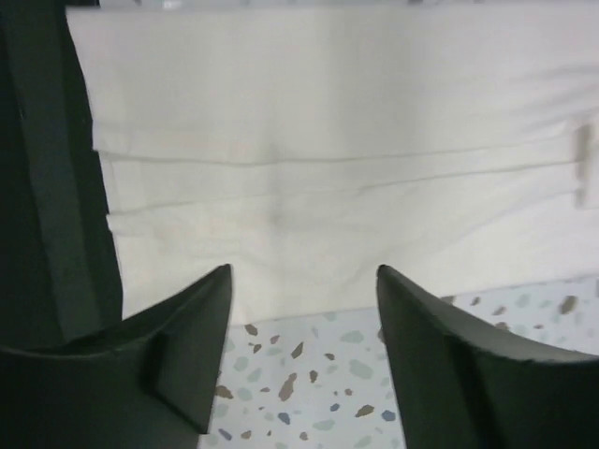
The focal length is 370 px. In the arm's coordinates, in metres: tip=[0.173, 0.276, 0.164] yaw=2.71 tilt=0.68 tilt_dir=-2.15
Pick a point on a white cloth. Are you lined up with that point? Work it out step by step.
White cloth: at (304, 147)
Going straight down, the gripper lands at: (282, 212)
Gap right in the image ≈ 0.017 m
Gap up in the image ≈ 0.053 m
Image right, in the arm's axes = (cos(yaw), sin(yaw)) = (cos(2.71), sin(2.71)) = (-0.908, 0.418)
Image up, in the arm's axes = (-sin(yaw), cos(yaw)) = (-0.418, -0.908)
Move = gap right · image right + gap up · image up = 0.017 · (-0.908, 0.418) + 0.053 · (-0.418, -0.908) = (-0.038, -0.041) m
Goal = tip + move = (0.173, 0.276) + (-0.038, -0.041) = (0.135, 0.235) m
Distance to move = √((-0.038)² + (-0.041)²) = 0.056 m
Lined up (within 0.02 m)? 0.056 ≥ 0.02, so no
